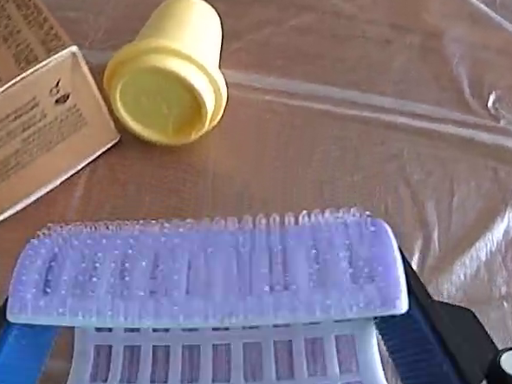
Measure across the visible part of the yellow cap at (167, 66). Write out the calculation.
Actual size ~ 3.3 cm
Endpoints: (137, 38), (221, 116)
Size in the image = sqrt((221 - 137)**2 + (116 - 38)**2) = 115 px
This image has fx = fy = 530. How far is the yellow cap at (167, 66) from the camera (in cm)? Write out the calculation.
Distance = focal length * actual size / size in the image = 530 * 3.3 / 115 = 15.2 cm
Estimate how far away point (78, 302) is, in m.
0.087
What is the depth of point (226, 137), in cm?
16.7
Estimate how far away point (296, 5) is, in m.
0.198
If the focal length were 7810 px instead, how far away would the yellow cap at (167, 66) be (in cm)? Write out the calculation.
Distance = focal length * actual size / size in the image = 7810 * 3.3 / 115 = 224.1 cm
